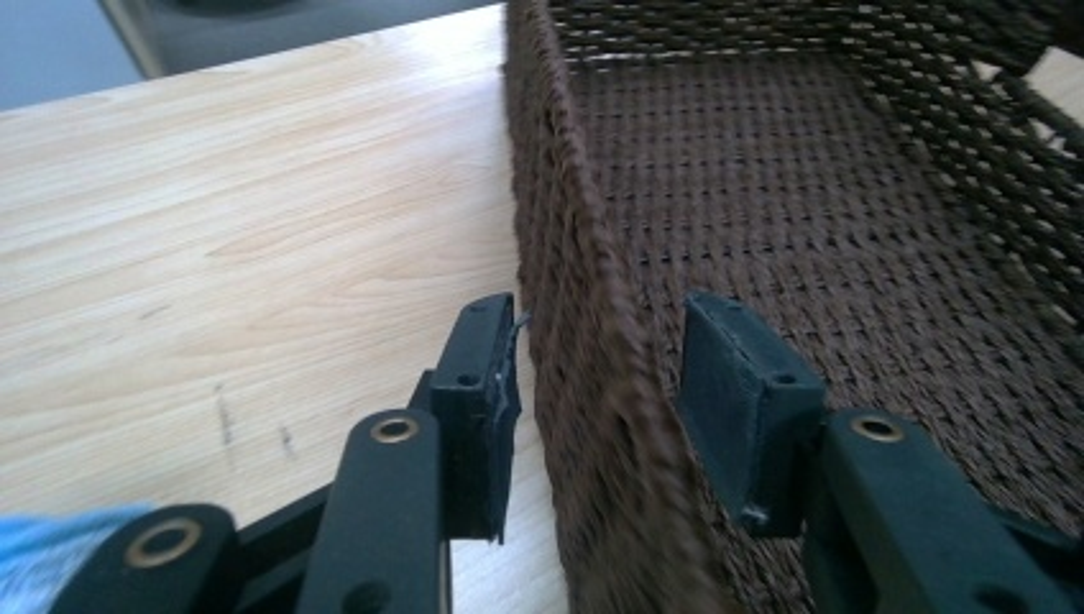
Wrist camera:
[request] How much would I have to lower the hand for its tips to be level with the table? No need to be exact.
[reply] 12 centimeters.
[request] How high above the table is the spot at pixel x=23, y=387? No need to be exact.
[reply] 0 centimeters.
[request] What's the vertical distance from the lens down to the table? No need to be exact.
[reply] 21 centimeters.
